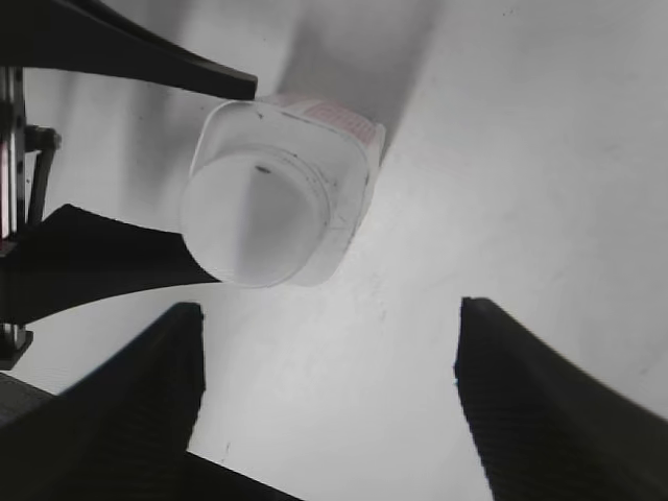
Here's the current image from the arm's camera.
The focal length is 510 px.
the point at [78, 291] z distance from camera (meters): 0.160
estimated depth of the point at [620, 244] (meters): 0.241
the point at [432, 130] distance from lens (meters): 0.241
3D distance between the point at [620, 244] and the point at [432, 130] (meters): 0.103
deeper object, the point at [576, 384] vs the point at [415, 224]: point at [415, 224]
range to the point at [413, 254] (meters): 0.262
